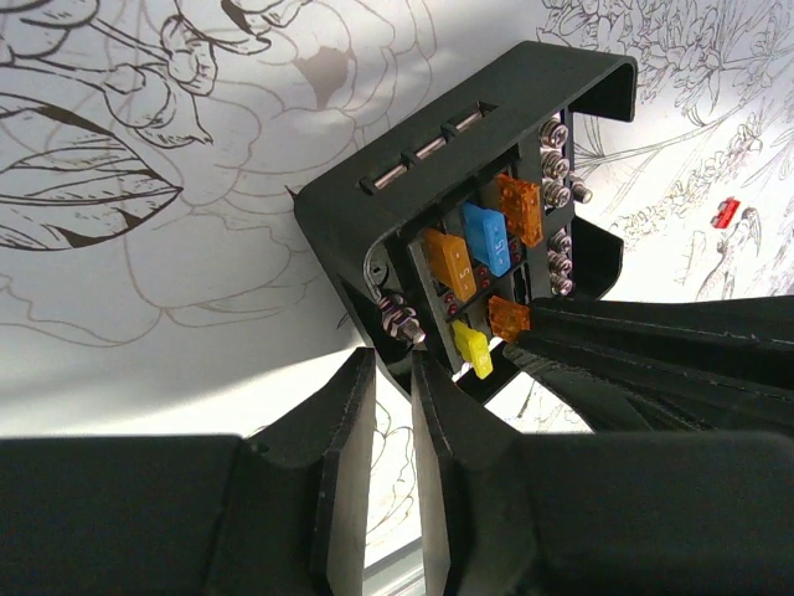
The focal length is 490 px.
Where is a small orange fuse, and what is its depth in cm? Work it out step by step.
Position in the image: (509, 317)
Endpoints: (489, 319), (529, 319)
Size in pixels = 529 - 489 = 40 px
Real size ≈ 1.2 cm
Distance from the camera = focal length * real size / size in pixels = 490 * 1.2 / 40 = 14.7 cm
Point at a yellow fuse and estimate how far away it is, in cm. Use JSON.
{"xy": [473, 342], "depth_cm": 13.8}
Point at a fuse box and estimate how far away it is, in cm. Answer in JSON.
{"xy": [444, 226], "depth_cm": 11.9}
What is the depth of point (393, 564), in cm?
28.1
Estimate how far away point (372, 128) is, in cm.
12.2
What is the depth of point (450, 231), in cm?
12.1
